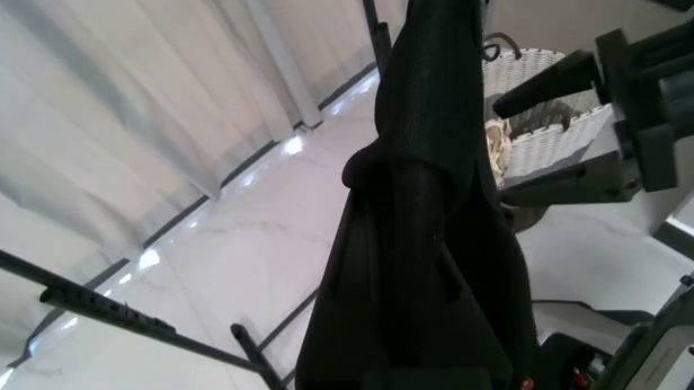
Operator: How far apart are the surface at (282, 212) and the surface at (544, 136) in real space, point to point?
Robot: around 3.2 ft
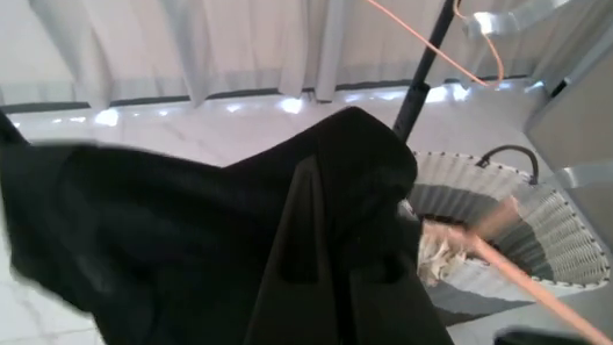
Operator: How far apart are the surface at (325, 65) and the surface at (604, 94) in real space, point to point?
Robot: around 3.3 ft
